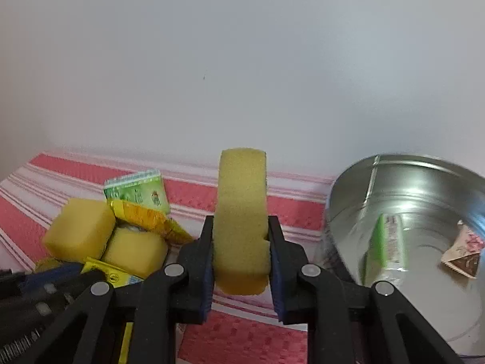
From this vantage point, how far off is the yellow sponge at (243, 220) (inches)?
4.0 in

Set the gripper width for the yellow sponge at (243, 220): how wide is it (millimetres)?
24 mm

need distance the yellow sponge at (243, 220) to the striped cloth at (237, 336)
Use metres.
0.108 m

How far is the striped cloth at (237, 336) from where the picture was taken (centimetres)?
14.4 cm

